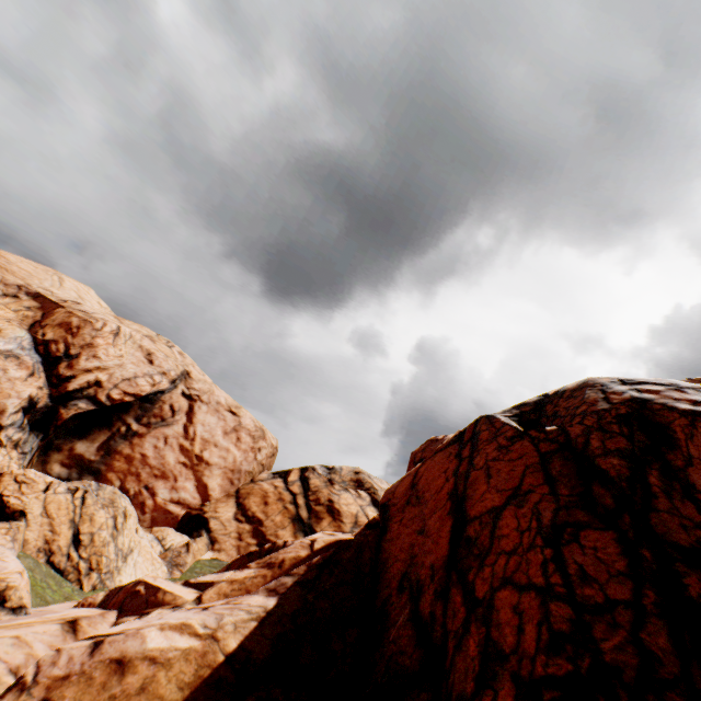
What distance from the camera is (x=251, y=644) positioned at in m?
9.84

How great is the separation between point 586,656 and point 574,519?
9.50 ft

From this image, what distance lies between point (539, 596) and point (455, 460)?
645 centimetres

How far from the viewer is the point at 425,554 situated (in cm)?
1142

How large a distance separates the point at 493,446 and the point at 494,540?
3.54m

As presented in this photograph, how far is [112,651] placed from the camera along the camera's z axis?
28.3 feet

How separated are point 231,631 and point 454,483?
321 inches

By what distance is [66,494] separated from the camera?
71.4 feet

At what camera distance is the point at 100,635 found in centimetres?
945

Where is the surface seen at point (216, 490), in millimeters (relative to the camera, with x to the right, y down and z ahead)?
(-14152, 14730, 36969)

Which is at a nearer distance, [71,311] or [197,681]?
[197,681]

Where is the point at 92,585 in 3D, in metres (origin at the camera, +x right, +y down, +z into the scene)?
(-14.37, 13.09, 19.53)

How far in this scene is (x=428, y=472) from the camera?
1452cm

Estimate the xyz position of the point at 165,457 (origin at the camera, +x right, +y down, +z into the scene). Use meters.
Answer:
(-18.53, 10.72, 35.19)

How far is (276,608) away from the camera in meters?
11.0

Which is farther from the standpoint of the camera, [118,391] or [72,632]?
[118,391]

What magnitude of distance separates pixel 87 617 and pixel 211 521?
21.7 metres

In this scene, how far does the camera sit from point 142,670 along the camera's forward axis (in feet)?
27.5

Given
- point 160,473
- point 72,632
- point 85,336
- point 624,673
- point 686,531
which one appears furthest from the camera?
point 160,473

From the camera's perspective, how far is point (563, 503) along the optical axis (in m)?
9.00

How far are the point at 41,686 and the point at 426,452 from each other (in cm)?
1531

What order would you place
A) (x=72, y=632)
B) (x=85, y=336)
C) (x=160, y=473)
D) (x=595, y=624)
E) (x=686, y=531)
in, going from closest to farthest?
(x=595, y=624)
(x=686, y=531)
(x=72, y=632)
(x=85, y=336)
(x=160, y=473)

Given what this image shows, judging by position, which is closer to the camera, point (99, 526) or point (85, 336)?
point (99, 526)
